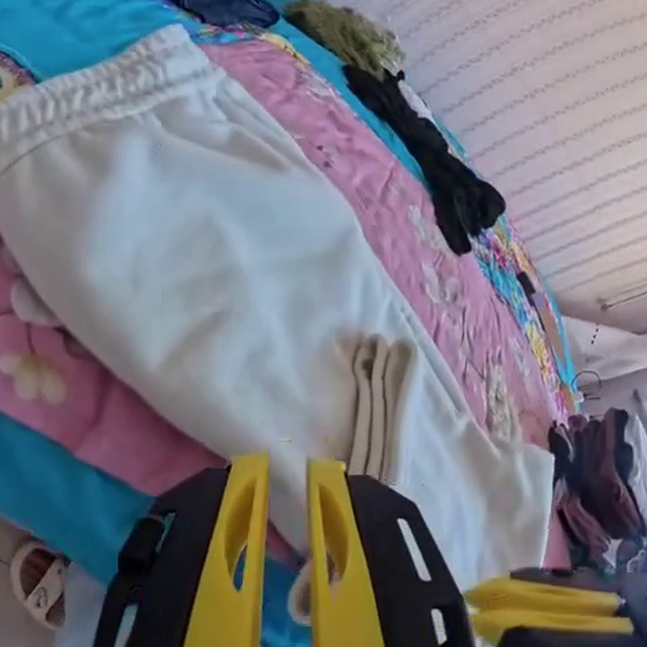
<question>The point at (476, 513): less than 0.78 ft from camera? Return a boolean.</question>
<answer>False</answer>
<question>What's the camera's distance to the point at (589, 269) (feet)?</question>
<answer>6.6</answer>
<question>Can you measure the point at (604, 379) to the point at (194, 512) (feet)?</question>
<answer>8.9</answer>
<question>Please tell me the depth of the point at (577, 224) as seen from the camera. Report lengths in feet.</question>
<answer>6.2</answer>
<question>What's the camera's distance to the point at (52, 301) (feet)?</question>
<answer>0.6</answer>
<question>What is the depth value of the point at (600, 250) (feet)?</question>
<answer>6.3</answer>
